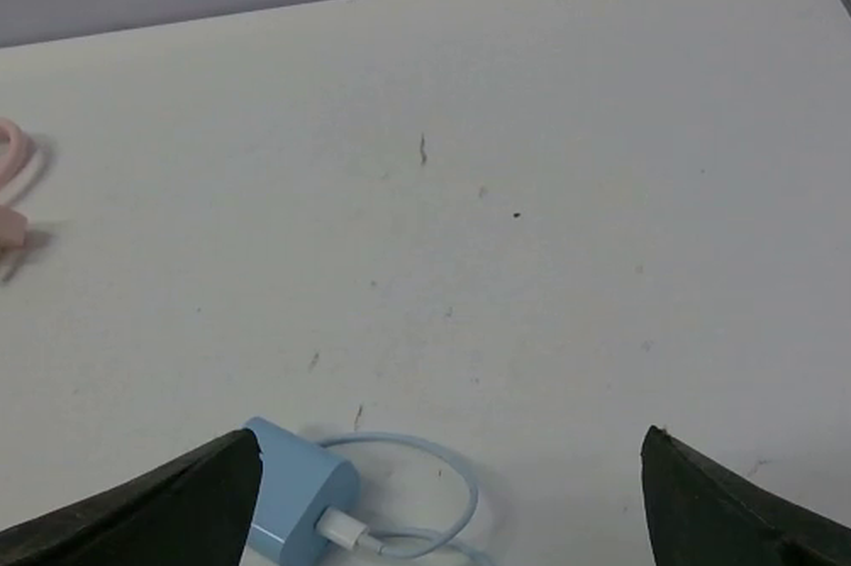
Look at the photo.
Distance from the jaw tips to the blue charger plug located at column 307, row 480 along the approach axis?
Approximately 3.3 cm

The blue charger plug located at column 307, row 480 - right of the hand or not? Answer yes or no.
No

